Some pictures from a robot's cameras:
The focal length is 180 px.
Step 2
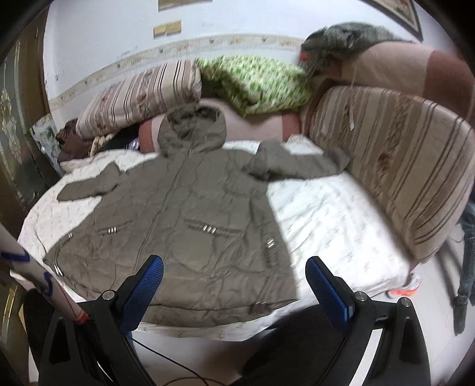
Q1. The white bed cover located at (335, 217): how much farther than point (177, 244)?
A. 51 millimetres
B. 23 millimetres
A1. A

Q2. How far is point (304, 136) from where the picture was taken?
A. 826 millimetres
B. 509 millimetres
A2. A

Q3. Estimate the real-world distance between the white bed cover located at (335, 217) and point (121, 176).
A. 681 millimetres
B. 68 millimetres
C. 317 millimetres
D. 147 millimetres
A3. A

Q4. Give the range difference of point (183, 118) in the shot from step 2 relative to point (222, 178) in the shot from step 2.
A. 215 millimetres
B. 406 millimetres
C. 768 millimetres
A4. A

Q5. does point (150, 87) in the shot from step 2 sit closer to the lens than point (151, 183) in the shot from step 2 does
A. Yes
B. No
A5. B

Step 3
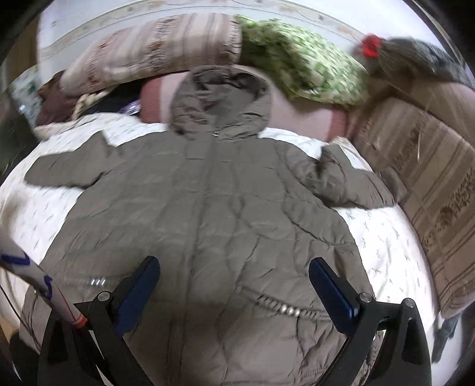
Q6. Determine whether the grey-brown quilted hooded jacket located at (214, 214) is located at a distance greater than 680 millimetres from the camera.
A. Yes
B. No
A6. B

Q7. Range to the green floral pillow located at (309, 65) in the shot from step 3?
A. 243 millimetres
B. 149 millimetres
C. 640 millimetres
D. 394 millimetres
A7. D

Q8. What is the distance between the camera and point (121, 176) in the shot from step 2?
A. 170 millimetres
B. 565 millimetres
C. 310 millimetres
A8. B

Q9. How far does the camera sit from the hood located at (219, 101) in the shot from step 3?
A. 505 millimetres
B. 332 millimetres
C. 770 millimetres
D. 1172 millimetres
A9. A

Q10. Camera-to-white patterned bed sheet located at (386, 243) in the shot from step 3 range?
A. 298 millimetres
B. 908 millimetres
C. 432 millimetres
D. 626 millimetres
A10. A

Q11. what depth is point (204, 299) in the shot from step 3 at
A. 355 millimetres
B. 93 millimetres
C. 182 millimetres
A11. C

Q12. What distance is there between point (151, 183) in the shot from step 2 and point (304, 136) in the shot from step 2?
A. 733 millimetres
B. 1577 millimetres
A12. A

